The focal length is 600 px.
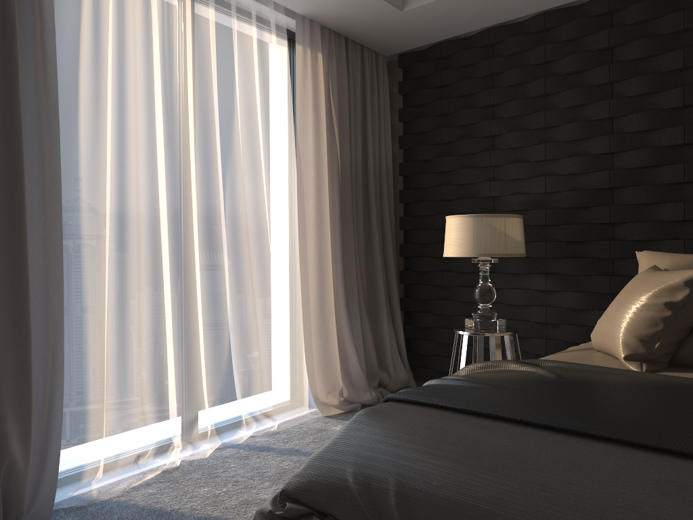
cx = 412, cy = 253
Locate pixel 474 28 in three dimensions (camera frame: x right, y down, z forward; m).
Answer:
(0.41, -1.48, 3.90)

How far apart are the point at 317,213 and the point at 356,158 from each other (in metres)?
0.59

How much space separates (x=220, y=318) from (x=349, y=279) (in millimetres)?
1037

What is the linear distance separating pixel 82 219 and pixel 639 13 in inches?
117

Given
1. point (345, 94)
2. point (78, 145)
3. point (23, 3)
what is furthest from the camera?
point (345, 94)

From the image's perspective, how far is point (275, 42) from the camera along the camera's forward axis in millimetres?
3486

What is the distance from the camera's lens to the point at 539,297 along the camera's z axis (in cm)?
369

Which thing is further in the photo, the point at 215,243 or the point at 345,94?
the point at 345,94

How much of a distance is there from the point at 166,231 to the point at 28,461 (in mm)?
1117

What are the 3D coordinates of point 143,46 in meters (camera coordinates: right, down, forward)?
(-1.26, -0.97, 2.78)

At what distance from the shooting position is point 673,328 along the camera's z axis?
6.96 feet

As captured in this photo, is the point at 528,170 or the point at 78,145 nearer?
the point at 78,145

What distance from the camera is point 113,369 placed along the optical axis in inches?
107

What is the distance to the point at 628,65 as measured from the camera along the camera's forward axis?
3.30 m

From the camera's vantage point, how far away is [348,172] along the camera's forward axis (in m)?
4.00

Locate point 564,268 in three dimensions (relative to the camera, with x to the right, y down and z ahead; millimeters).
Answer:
(910, 86, 3563)

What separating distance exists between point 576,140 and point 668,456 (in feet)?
8.26

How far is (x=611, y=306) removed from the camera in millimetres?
2374

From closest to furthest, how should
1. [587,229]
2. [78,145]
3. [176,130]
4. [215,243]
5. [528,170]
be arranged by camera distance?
[78,145] < [176,130] < [215,243] < [587,229] < [528,170]

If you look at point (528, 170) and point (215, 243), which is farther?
point (528, 170)

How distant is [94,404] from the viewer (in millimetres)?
2557

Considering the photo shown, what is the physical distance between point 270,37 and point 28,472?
2.49 metres

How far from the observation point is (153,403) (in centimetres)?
285
